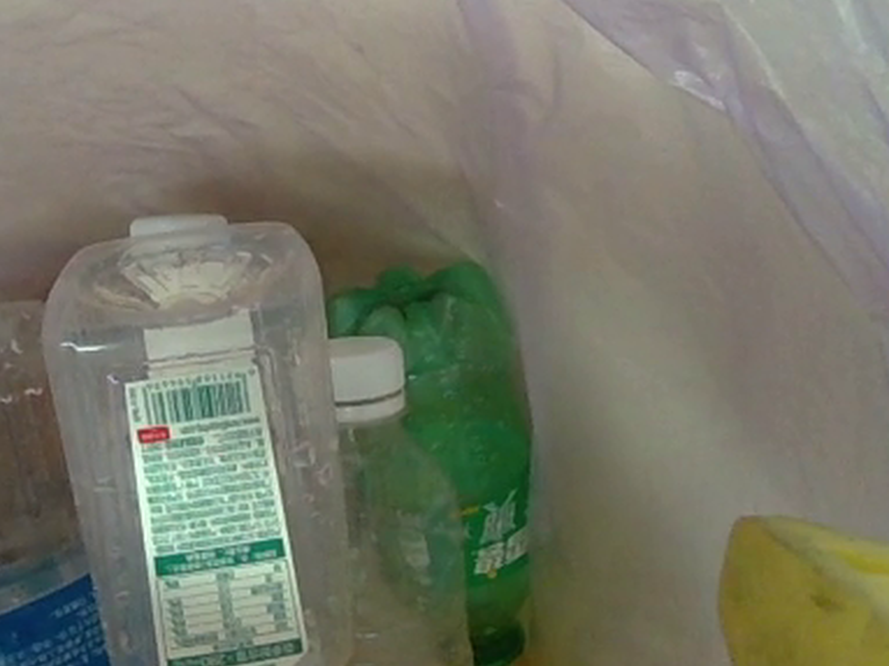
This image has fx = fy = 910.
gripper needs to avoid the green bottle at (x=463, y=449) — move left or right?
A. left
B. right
A
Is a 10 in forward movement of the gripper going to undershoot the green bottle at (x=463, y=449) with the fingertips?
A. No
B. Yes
A
